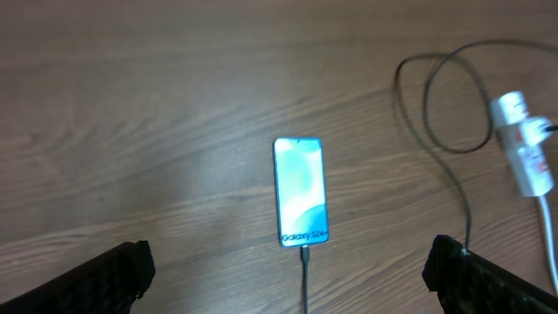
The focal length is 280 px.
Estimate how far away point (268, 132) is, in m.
0.426
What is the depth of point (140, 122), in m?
0.375
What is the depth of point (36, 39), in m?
0.350
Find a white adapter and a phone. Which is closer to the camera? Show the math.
White adapter: pixel (521, 130), depth ≈ 51.7 cm
Phone: pixel (297, 151), depth ≈ 42.6 cm
Depths: 42.6 < 51.7
Answer: phone
